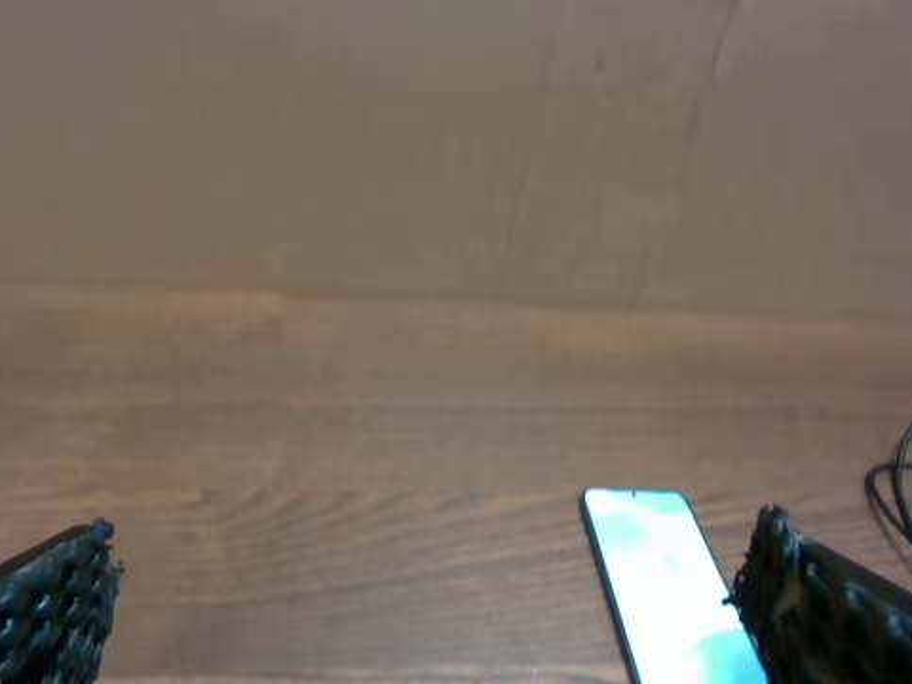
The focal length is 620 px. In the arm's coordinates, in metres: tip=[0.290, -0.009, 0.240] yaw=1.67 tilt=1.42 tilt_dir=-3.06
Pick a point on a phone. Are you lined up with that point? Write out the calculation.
Phone: pixel (684, 639)
Where the gripper would land, going straight down: below the picture
Offset right in the picture ≈ 0.183 m
Offset up in the picture ≈ 0.131 m
Picture right, in the arm's axes = (cos(yaw), sin(yaw)) = (cos(1.67), sin(1.67)) = (-0.099, 0.995)
Picture up, in the arm's axes = (-sin(yaw), cos(yaw)) = (-0.995, -0.099)
Move = offset right × picture right + offset up × picture up = 0.183 × (-0.099, 0.995) + 0.131 × (-0.995, -0.099) = (-0.148, 0.169) m
New position = tip + move = (0.290, -0.009) + (-0.148, 0.169) = (0.142, 0.160) m
Distance to move = √((-0.148)² + 0.169²) = 0.225 m
Lined up (within 0.02 m)? 0.225 ≥ 0.02, so no
